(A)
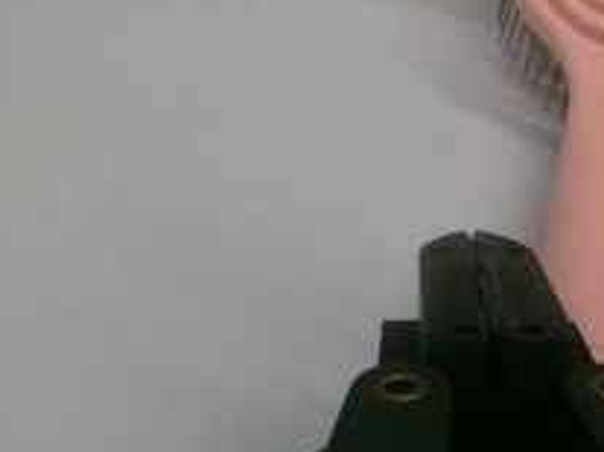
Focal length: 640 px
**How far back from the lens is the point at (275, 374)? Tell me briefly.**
It's 136 mm away.

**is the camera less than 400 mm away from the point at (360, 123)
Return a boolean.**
true

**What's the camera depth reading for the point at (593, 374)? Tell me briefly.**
I'd say 69 mm.

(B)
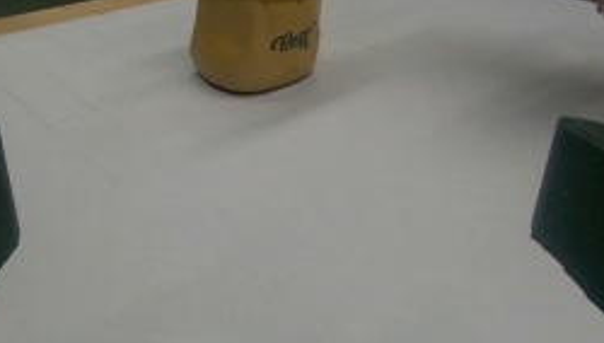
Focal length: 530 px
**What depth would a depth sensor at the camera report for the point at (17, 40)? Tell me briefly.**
Roughly 374 mm.

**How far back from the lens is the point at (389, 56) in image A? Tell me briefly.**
It's 206 mm away.

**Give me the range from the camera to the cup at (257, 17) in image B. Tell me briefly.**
Roughly 300 mm from the viewpoint.

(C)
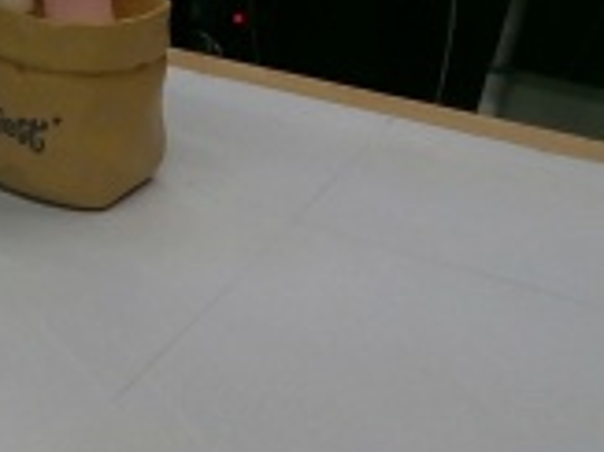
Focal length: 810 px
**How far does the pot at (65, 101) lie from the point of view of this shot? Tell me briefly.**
About 293 mm.

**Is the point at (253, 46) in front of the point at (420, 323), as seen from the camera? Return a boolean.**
false

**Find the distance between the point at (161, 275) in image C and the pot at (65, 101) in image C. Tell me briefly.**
I get 75 mm.

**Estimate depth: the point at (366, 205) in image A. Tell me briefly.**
Its depth is about 165 mm.

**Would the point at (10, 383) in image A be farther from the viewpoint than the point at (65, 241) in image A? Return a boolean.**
false

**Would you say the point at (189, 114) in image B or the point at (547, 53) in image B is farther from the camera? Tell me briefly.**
Probably the point at (547, 53) in image B.

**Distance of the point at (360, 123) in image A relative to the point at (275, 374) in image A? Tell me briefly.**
That's roughly 82 mm.

